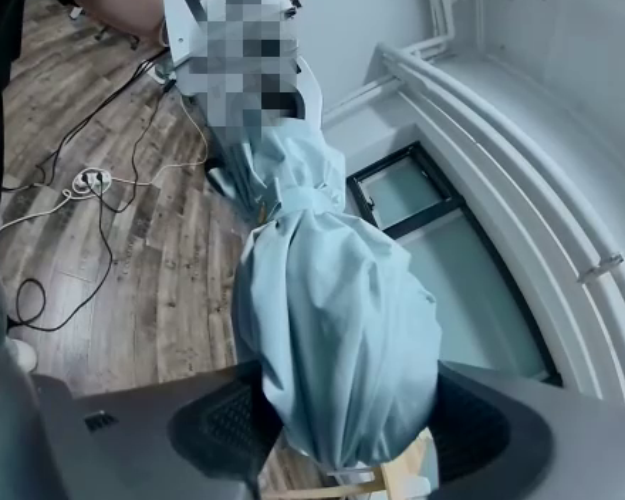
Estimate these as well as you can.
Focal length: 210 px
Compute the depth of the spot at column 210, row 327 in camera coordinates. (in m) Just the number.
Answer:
1.15
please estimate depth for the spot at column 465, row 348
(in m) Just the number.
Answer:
1.28
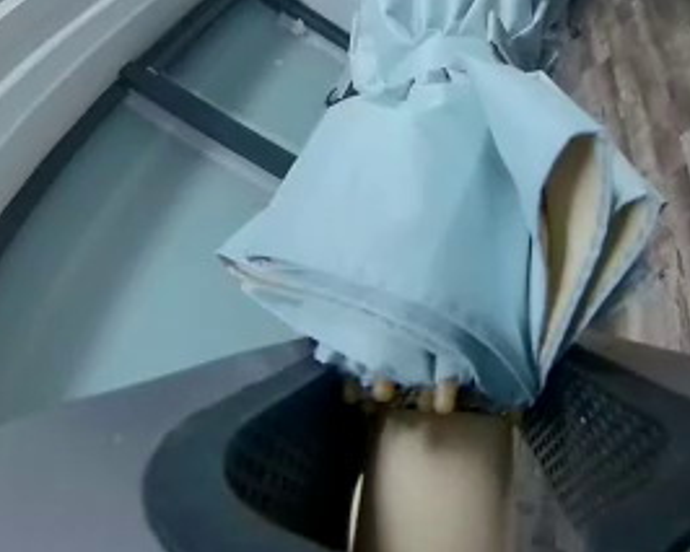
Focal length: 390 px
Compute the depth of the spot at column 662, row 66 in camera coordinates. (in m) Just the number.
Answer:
1.03
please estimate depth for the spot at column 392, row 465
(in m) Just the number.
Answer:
0.09
